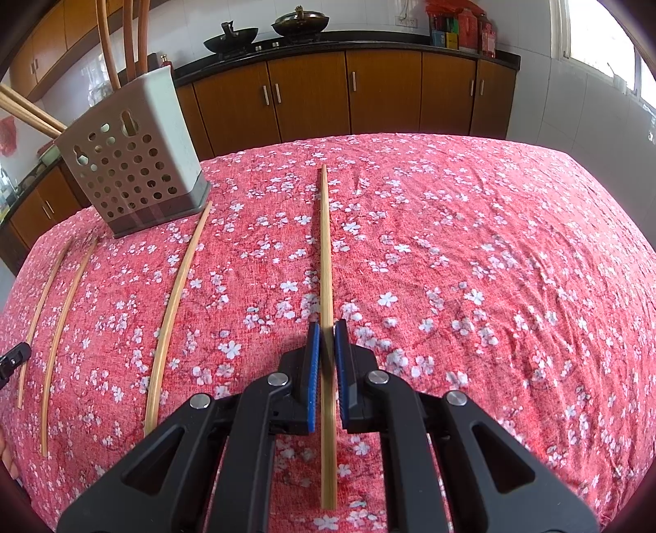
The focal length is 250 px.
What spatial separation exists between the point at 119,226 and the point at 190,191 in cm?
10.4

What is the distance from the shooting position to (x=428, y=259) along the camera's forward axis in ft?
0.515

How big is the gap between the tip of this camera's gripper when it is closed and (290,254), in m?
0.065

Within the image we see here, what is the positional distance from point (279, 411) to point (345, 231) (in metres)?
0.136

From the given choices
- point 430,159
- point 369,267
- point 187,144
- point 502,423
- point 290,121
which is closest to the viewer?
point 502,423

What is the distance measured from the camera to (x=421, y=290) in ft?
0.461

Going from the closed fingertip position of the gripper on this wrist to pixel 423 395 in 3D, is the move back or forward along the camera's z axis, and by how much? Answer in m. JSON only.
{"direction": "back", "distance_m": 0.059}

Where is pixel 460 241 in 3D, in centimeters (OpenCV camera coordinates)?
(9.6, -1.8, 16.5)

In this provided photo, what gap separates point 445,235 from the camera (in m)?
0.170

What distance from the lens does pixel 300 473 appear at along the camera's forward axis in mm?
84

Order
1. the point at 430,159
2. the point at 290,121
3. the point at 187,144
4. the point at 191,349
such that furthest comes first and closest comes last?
the point at 290,121 > the point at 430,159 > the point at 187,144 > the point at 191,349

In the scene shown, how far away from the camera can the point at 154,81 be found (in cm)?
11.9

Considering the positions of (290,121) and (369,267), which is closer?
(369,267)

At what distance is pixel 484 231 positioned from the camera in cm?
17.0

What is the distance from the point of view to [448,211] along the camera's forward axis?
0.188 meters

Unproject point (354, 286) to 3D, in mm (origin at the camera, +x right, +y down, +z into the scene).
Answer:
(16, 12, 147)

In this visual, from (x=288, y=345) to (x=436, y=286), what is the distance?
0.299 ft

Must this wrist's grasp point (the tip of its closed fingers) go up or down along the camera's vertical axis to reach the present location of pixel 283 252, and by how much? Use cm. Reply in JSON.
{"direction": "up", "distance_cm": 4.6}

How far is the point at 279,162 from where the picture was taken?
260mm

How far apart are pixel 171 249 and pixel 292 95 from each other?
46.05 inches

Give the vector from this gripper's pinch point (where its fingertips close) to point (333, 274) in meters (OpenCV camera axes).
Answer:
(0.003, -0.032, 0.025)

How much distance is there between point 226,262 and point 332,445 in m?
0.135

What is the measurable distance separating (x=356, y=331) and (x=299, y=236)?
84 millimetres

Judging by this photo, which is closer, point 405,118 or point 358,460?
point 358,460

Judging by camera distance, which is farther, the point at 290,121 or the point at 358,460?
the point at 290,121

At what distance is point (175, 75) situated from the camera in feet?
3.568

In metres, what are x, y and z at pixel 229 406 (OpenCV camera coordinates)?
(-0.031, 0.044, 0.067)
